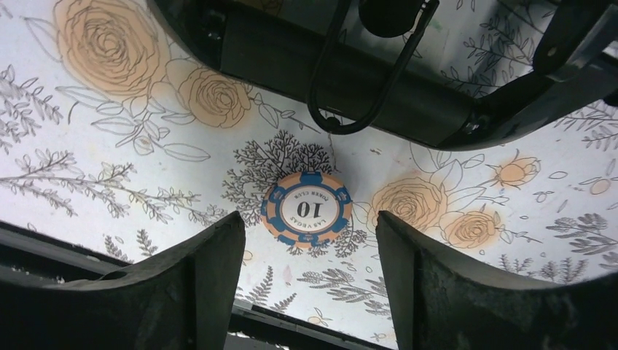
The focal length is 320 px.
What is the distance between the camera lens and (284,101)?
13.0cm

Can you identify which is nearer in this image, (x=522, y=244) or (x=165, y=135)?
(x=165, y=135)

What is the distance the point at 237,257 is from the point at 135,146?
0.067 m

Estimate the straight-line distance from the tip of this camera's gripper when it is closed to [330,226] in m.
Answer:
0.012

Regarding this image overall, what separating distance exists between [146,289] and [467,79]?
0.431ft

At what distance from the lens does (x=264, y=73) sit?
0.344 ft

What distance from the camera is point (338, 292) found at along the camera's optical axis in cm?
19.5

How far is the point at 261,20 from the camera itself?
9.5 cm

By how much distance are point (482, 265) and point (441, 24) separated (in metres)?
0.087

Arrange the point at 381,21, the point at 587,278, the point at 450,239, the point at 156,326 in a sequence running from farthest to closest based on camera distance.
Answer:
1. the point at 587,278
2. the point at 450,239
3. the point at 381,21
4. the point at 156,326

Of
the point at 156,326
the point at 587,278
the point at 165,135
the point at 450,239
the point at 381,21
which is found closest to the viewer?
the point at 156,326

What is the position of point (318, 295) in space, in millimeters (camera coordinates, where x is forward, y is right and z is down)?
(197, 4, 73)

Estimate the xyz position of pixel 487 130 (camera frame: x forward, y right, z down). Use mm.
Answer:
(112, 63, -17)

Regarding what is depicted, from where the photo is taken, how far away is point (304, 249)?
175 mm

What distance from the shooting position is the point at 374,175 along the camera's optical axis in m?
0.151

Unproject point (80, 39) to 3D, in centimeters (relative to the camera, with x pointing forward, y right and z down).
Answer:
(11.6, -8.6, -5.2)

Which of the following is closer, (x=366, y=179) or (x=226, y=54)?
(x=226, y=54)

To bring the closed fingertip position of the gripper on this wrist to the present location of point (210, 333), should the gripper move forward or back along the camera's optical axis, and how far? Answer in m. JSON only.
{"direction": "back", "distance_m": 0.052}

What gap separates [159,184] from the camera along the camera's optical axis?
0.150 metres

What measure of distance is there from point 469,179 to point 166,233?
0.158 meters

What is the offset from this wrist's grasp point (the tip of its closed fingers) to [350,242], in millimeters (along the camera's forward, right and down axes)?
(24, 22, 17)

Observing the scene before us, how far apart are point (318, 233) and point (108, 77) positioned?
11.2 cm

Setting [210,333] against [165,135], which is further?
[165,135]

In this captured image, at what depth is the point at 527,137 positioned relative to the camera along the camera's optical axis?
0.142 meters

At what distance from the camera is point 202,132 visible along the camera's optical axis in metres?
0.137

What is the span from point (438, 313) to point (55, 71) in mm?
157

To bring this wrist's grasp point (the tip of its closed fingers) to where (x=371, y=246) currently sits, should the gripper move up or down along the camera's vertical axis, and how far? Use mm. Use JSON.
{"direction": "down", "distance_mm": 20}
